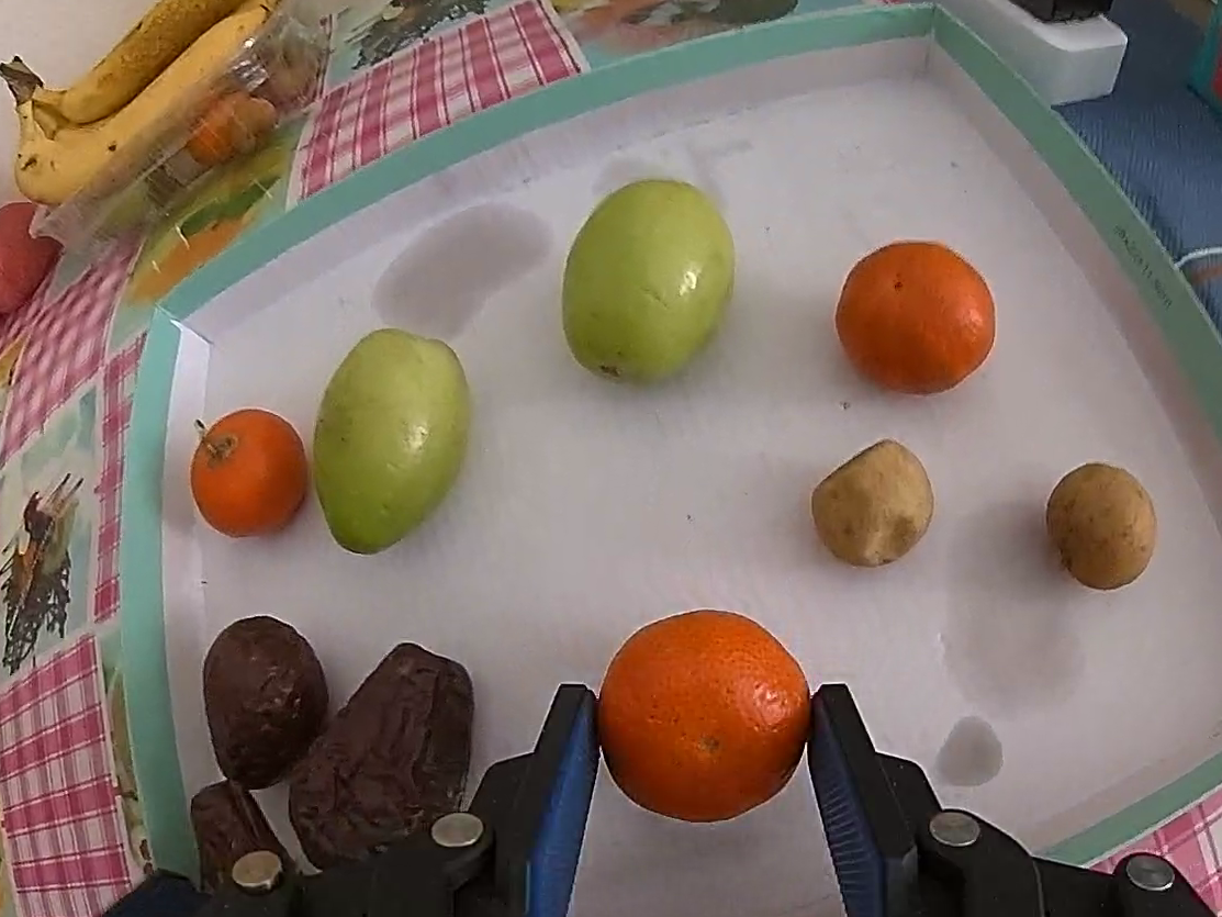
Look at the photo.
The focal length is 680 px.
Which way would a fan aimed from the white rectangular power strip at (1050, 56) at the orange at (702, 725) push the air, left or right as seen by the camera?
left
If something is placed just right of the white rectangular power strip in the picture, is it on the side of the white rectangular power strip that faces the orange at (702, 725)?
no
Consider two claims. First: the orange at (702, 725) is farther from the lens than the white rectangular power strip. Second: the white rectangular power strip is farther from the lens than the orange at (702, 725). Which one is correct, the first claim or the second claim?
the second claim
